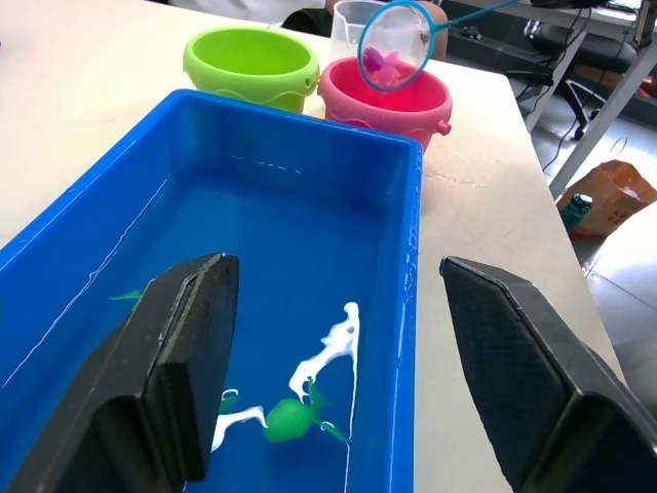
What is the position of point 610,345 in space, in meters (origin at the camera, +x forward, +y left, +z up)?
(0.281, -0.200, -0.069)

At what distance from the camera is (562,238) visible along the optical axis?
36.4 cm

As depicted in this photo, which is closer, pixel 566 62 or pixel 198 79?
pixel 198 79

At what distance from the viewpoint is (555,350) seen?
0.061m

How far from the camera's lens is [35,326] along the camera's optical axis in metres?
0.188

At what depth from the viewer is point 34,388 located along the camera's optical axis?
183 millimetres

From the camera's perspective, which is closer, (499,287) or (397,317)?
(499,287)

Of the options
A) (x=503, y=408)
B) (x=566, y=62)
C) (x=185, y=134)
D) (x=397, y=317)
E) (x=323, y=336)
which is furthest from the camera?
(x=566, y=62)

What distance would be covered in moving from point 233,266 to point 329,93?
0.257 metres

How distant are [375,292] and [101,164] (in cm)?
17.1

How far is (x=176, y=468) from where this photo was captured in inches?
2.50

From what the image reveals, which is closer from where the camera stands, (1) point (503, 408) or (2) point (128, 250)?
(1) point (503, 408)

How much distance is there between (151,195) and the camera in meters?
0.274

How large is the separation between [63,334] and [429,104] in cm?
31.0

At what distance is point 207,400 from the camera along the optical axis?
6.9 cm

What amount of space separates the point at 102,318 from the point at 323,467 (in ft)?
0.455

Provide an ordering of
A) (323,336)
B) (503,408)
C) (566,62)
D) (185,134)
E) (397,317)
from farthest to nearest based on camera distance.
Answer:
(566,62) → (185,134) → (323,336) → (397,317) → (503,408)

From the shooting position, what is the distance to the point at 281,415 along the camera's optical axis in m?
0.177

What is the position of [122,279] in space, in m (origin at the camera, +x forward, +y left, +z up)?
(0.239, 0.120, -0.019)

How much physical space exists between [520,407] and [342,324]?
0.174 metres

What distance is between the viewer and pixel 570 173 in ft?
4.023

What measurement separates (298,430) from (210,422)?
0.384ft

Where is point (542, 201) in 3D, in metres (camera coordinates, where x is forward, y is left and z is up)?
(0.401, -0.215, 0.046)
